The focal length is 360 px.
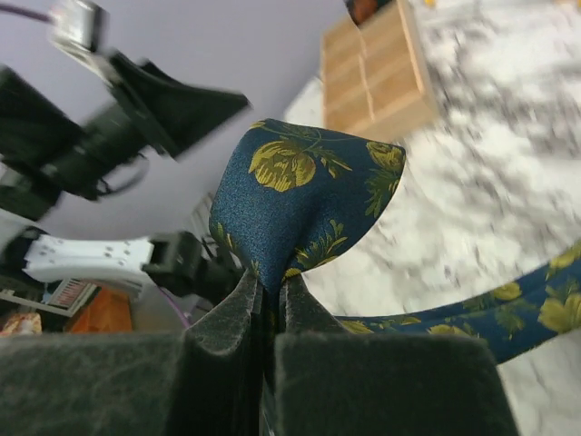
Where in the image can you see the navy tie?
(300,195)

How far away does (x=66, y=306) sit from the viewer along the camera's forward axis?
215.8 cm

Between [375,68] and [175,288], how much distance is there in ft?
1.48

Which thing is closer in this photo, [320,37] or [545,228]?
[545,228]

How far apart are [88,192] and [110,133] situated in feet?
0.25

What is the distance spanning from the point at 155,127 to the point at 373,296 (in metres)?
0.30

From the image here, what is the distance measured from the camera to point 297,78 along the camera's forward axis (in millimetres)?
782

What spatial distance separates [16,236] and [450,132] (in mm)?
646

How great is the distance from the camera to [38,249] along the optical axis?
546mm

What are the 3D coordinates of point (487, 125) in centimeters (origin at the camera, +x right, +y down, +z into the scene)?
(23.0, -11.3, 42.0)

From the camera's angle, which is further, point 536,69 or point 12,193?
point 536,69

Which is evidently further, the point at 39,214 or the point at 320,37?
the point at 320,37

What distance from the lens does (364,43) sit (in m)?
0.59

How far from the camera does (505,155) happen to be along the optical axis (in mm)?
388

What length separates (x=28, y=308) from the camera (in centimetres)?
211.2

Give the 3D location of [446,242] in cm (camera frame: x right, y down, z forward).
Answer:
(16.9, 2.5, 39.2)

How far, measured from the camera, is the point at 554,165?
13.75 inches

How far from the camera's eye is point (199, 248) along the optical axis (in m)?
0.56
